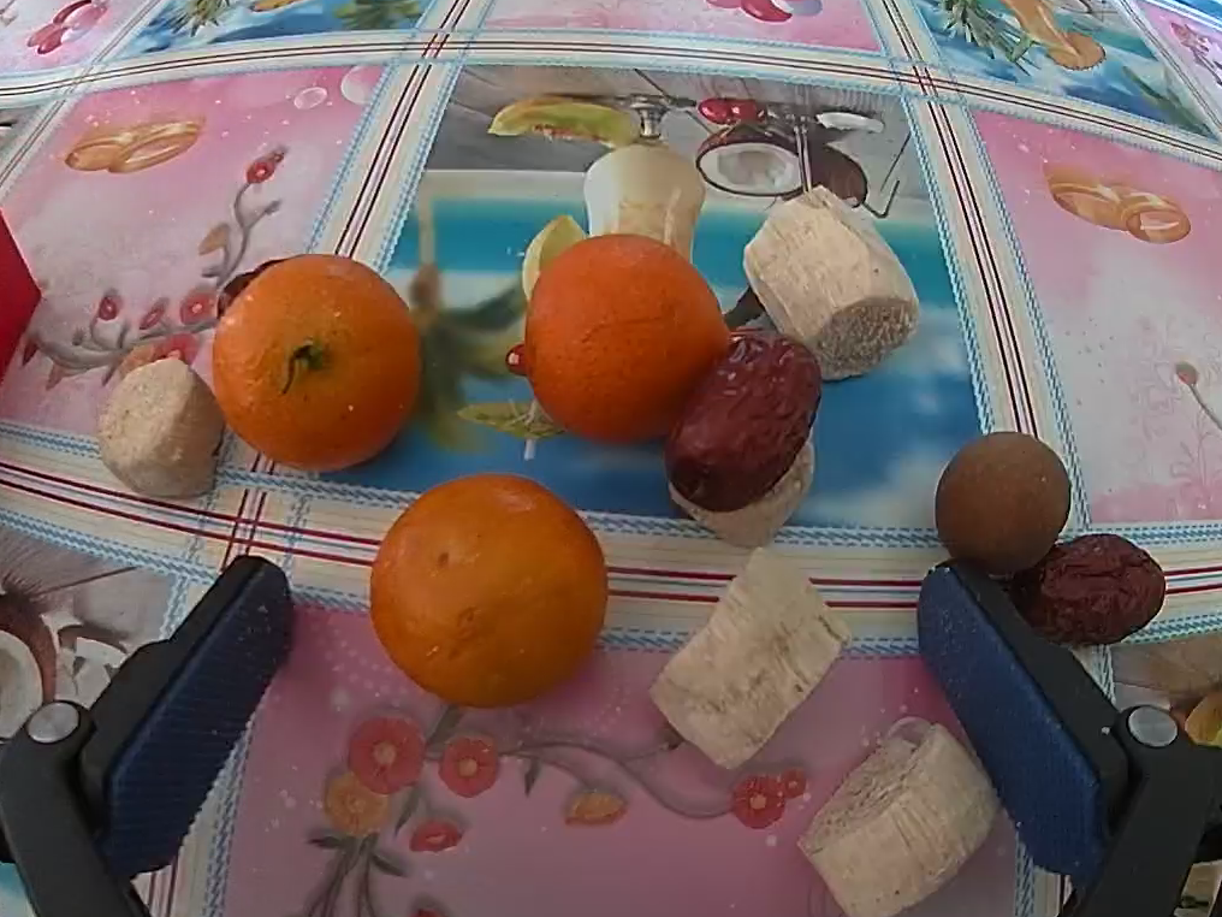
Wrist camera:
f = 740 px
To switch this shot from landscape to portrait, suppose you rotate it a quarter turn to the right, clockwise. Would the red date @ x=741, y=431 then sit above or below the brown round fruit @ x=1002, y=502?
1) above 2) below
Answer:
1) above
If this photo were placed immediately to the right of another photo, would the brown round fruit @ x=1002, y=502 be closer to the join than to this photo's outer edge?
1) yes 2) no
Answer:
2) no
